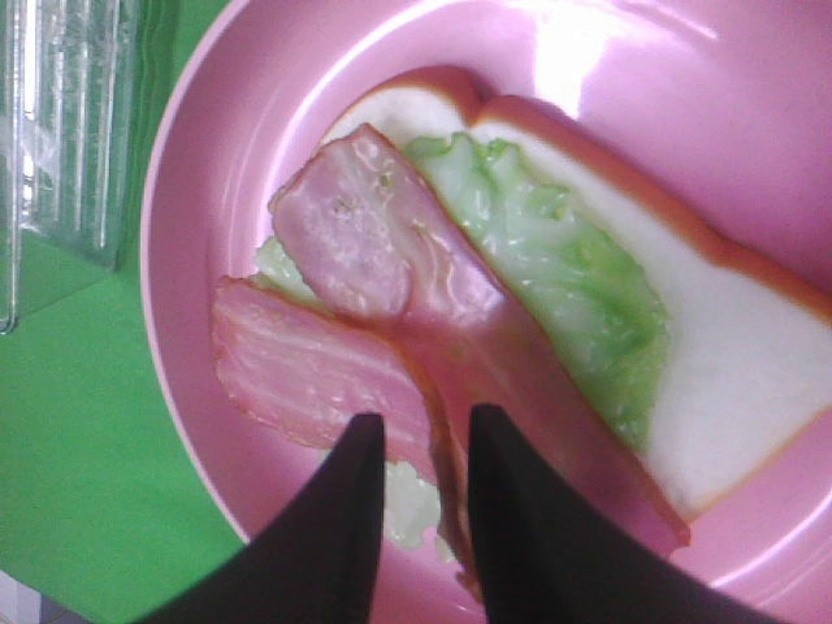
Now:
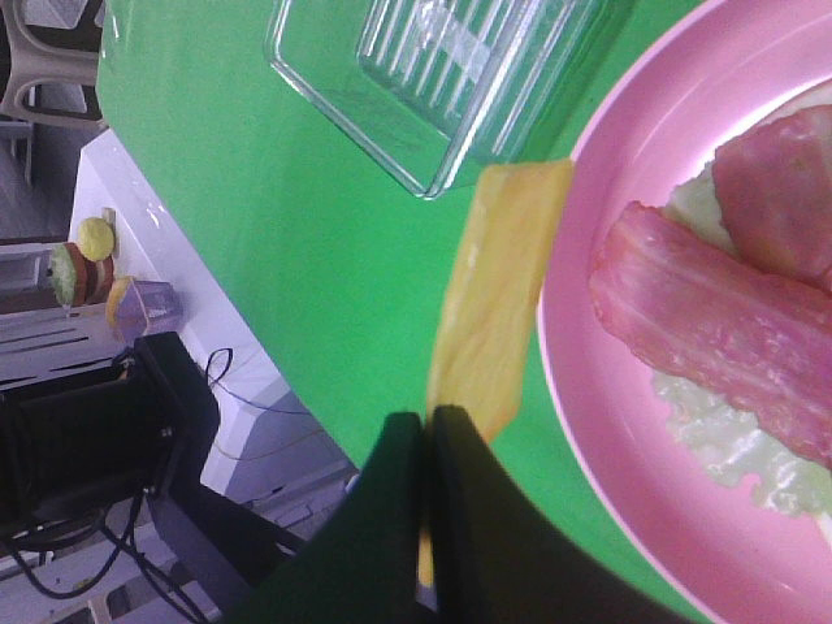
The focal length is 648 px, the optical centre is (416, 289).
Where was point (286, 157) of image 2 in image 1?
out of view
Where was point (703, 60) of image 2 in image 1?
[235, 108]
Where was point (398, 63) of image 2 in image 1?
out of view
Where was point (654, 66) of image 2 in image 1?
[181, 127]
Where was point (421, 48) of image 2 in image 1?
out of view
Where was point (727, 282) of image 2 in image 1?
[330, 343]
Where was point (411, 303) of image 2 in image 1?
[83, 434]
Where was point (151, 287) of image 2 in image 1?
out of view
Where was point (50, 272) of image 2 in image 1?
out of view
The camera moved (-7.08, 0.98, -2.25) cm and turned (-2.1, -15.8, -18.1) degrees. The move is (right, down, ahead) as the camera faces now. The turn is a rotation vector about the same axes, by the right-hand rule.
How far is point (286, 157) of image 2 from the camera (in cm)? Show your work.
In image 1: out of view, so can't triangulate
Depth by eye ≈ 40.1 cm
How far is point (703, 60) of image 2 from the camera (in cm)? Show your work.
In image 1: (235, 108)
Lens distortion: small
Without the rotation = (235, 108) rotated by (2.1, 15.8, 18.1) degrees = (482, 68)
Shift in x = 482 - 703 = -221 px
Pixels from centre = 482 - 416 = 66 px
Depth = (focal length × move right - pixels from centre × move ahead) / shift = (648 × (-7.08) - 66 × (-2.25)) / (-221) = (-4587.84 - (-148.5)) / (-221) = -4439.34 / (-221) = 20.1 cm
